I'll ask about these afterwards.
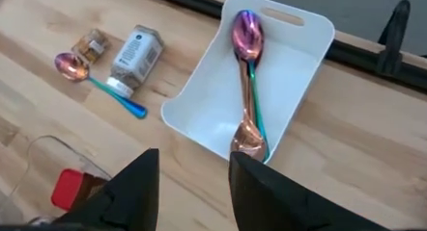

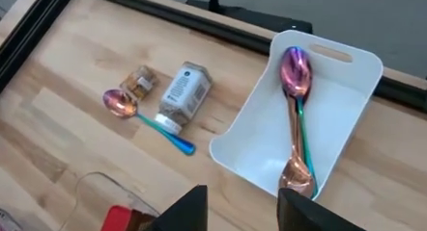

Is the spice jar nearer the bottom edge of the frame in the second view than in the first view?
Yes
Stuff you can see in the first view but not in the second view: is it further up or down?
Down
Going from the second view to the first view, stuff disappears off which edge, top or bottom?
Top
